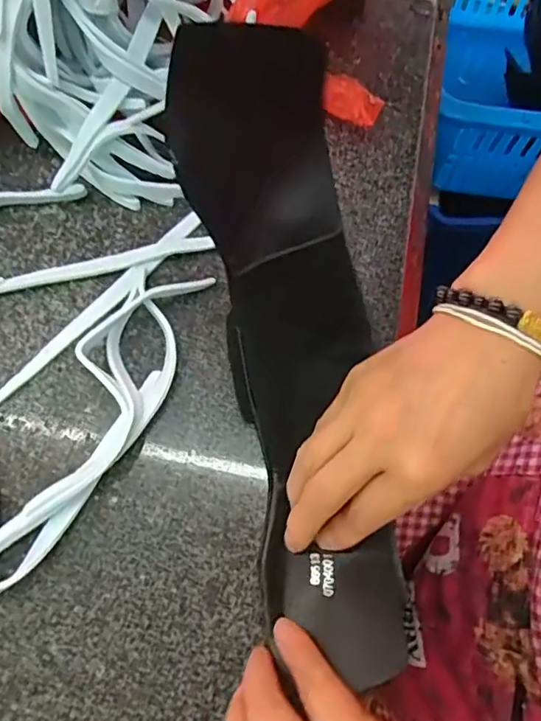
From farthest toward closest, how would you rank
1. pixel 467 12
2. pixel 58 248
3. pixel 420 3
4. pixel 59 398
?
pixel 467 12
pixel 420 3
pixel 58 248
pixel 59 398

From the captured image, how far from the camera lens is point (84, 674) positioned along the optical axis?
0.913 feet

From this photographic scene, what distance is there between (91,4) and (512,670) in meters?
0.466

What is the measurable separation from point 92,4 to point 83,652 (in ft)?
1.187

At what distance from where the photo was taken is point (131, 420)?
30.7 cm

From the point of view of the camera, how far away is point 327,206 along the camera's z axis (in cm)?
26.8

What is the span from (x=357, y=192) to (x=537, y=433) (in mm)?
197

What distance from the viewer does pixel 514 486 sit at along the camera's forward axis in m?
0.353

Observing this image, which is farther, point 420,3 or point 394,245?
point 420,3

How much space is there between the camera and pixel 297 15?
1.338 feet

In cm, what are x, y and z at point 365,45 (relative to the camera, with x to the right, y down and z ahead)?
(7.3, -24.0, 42.9)

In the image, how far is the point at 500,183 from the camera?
27.63 inches

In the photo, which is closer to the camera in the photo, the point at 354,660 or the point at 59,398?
the point at 354,660

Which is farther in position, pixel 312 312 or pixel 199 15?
pixel 199 15

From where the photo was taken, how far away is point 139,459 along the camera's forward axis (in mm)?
316

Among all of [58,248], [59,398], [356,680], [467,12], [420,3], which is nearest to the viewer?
[356,680]

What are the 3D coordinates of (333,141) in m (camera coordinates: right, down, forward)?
(0.044, -0.153, 0.395)

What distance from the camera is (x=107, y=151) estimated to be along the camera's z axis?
0.360 meters

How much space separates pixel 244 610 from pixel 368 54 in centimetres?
39.4

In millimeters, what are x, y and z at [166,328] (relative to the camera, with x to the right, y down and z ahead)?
(-63, -19, 340)

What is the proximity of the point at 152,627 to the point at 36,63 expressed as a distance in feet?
1.092

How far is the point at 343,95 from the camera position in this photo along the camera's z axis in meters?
0.375

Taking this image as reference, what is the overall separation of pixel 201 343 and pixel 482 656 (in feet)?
0.851
